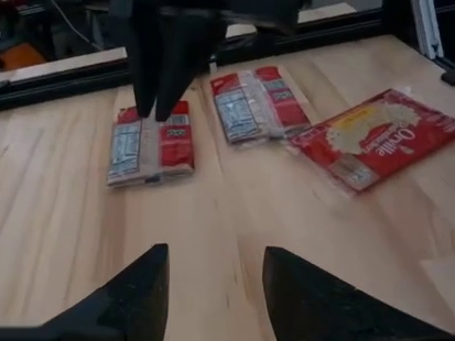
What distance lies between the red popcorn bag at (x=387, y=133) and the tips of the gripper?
about 36.0 centimeters
